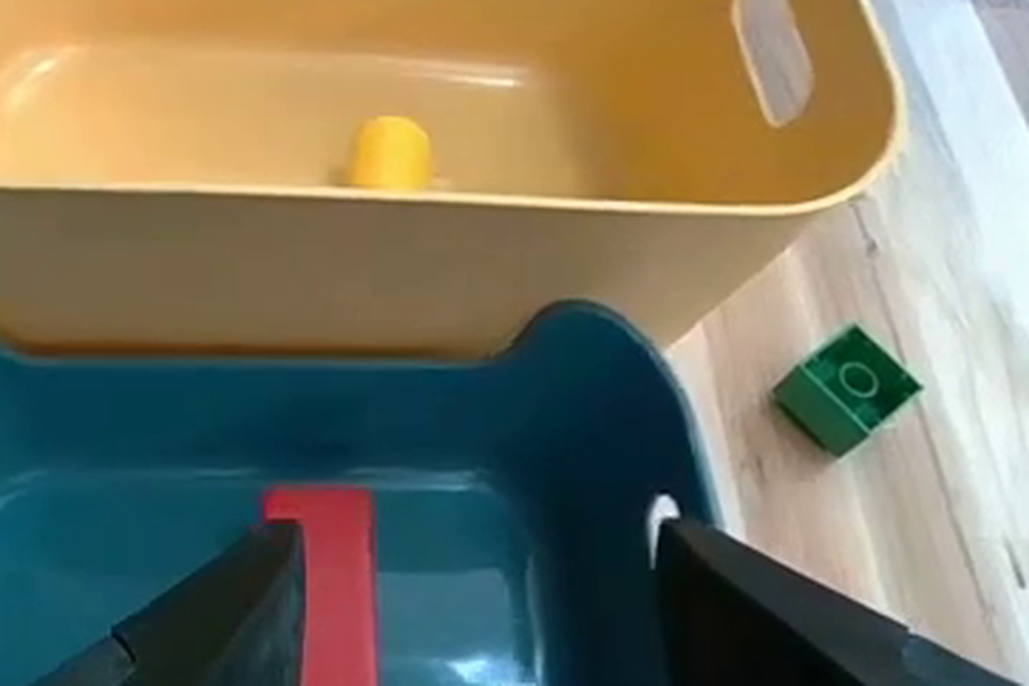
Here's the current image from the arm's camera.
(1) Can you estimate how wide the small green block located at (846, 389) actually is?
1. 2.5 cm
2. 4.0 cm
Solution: 2. 4.0 cm
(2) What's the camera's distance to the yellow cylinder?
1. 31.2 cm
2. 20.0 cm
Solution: 1. 31.2 cm
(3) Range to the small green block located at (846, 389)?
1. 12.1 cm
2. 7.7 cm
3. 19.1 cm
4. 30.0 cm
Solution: 4. 30.0 cm
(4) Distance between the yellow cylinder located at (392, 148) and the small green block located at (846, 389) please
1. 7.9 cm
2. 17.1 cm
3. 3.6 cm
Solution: 2. 17.1 cm
